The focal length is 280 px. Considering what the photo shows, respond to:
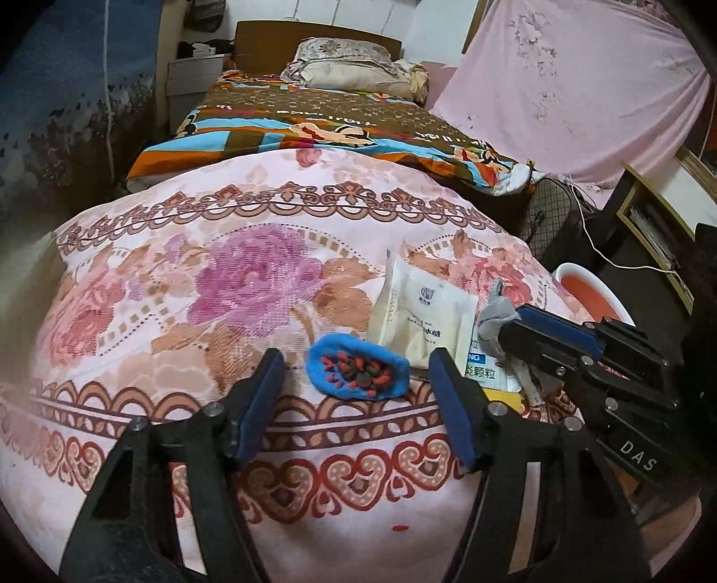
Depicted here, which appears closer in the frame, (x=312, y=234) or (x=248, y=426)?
(x=248, y=426)

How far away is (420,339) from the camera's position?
0.421ft

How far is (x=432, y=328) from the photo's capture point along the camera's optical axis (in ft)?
0.448

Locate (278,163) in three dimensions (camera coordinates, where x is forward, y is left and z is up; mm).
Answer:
(218, 66, 107)

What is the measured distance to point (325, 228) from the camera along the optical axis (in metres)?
0.183

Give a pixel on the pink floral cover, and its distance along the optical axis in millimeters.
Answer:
(201, 278), 143 millimeters

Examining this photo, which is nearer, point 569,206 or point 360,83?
point 569,206

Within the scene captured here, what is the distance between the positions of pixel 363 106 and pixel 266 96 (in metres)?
0.486

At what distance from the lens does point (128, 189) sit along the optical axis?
367 millimetres

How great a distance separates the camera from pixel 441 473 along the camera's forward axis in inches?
3.84

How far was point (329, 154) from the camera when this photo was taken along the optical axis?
0.237 metres

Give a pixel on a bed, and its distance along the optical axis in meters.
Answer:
[321, 116], 0.880 meters

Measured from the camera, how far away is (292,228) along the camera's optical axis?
175mm

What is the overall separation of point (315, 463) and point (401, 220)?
17.4cm

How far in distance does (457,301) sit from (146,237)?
0.695 ft

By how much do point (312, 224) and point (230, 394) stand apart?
0.129m

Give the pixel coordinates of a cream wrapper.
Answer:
(421, 314)

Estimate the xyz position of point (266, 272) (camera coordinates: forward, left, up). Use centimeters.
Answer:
(15.5, 5.1, 0.8)

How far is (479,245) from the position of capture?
216 millimetres

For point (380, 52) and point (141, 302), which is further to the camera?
point (380, 52)

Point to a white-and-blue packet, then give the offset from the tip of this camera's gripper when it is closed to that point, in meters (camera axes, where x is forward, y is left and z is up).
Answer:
(483, 365), offset (0.000, -0.069, -0.007)
